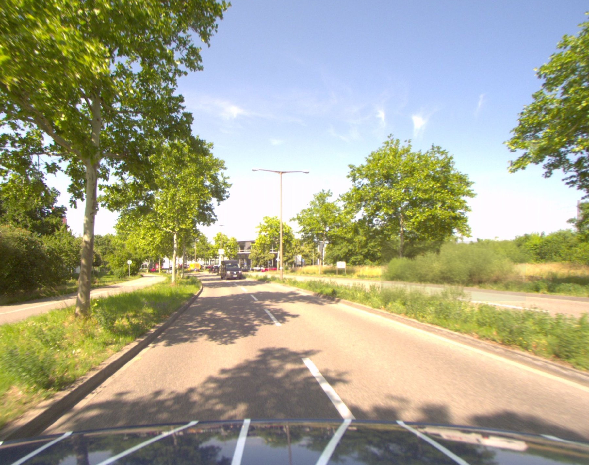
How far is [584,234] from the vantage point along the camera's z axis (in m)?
29.6

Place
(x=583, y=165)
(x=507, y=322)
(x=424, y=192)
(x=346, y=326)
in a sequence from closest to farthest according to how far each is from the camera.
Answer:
(x=507, y=322) < (x=346, y=326) < (x=583, y=165) < (x=424, y=192)

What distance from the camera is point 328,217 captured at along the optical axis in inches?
1625

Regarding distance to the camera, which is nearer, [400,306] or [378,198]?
[400,306]

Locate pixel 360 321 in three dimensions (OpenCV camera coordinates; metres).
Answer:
(1.83, 2.60, 8.72)

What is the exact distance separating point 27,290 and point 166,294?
24.9 feet

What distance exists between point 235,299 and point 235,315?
4.73 metres

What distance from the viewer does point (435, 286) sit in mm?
14683

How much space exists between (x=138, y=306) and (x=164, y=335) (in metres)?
4.32

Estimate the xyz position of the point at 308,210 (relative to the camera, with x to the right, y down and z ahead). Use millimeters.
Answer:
(1523, -2839, 42026)

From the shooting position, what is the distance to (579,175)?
1576 cm

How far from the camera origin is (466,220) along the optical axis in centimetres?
2346

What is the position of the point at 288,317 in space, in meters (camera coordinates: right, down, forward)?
(-0.26, 2.79, 9.60)

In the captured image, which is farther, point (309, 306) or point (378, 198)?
point (378, 198)

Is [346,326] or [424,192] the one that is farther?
[424,192]

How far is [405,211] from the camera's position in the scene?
81.7 feet

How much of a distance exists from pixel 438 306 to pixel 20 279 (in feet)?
57.4

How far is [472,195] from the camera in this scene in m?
22.8

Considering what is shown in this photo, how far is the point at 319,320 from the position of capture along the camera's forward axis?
9.01 m

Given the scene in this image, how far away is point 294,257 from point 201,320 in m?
59.8

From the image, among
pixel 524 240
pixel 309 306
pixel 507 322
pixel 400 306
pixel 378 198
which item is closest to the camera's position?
pixel 507 322

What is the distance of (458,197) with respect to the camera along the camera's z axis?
25044 millimetres

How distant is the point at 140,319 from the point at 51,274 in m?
12.5
